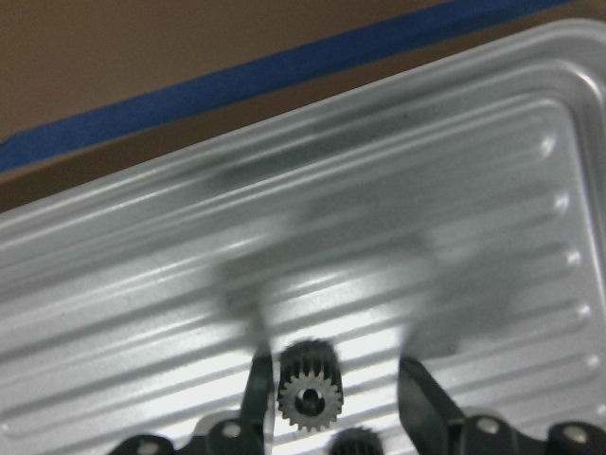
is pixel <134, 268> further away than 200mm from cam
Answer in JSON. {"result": false}
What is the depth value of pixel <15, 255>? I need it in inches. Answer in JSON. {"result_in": 5.6}
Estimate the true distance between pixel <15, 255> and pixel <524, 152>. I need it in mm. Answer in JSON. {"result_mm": 163}
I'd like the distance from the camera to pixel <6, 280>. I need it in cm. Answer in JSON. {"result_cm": 14.4}
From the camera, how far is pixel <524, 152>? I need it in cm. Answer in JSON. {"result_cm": 13.3}
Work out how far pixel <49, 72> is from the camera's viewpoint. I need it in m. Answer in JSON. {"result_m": 0.132}
